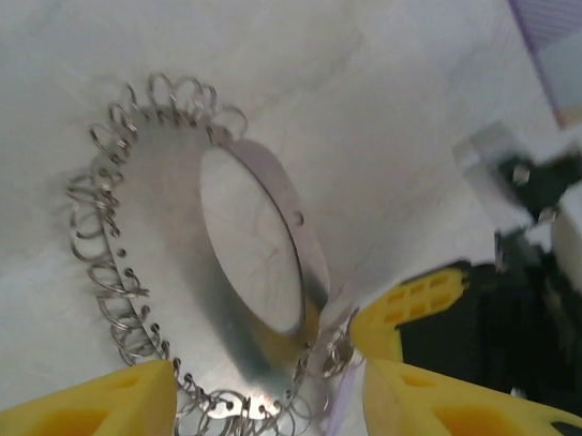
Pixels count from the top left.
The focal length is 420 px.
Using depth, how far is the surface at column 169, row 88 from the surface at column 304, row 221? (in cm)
Approximately 11.1 cm.
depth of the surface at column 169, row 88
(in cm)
Approximately 22.6 cm.
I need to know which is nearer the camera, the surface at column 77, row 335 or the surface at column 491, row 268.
The surface at column 77, row 335.
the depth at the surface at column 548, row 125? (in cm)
Approximately 53.3 cm.
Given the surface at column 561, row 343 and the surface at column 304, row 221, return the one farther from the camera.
The surface at column 304, row 221.
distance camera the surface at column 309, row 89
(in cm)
Approximately 29.2 cm.
